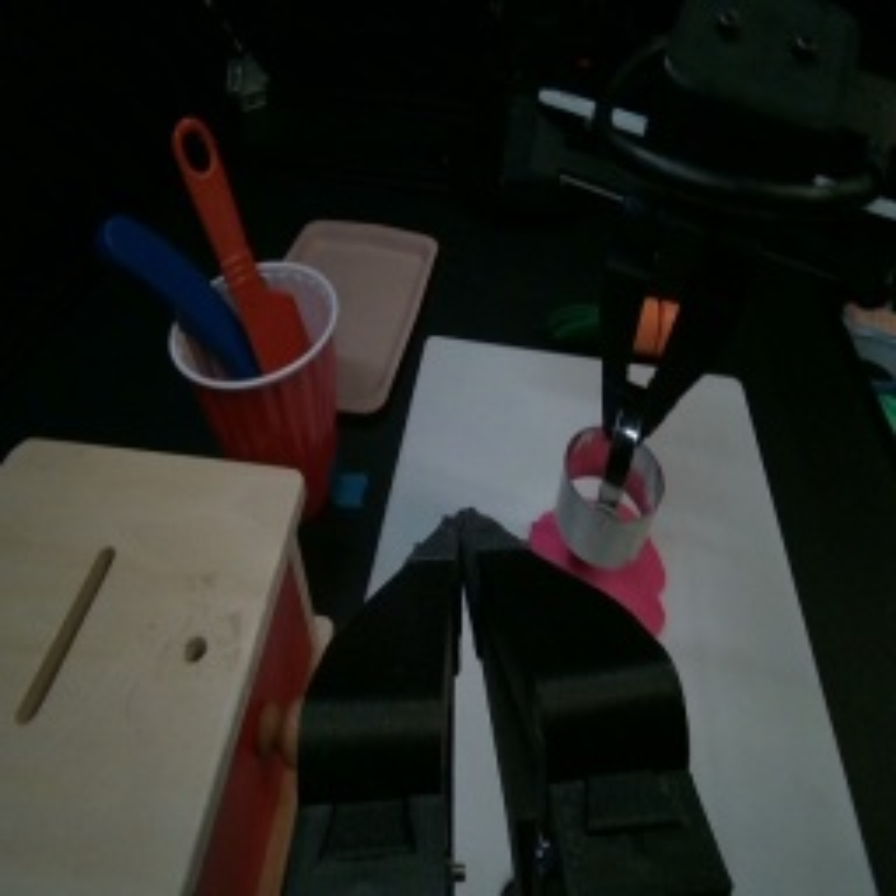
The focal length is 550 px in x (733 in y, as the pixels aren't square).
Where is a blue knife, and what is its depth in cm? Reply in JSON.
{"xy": [124, 239], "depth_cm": 27.9}
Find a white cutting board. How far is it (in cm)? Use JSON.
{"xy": [491, 428], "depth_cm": 42.0}
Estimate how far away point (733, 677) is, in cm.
31.1
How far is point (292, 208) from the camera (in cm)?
61.3
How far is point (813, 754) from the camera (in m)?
0.288
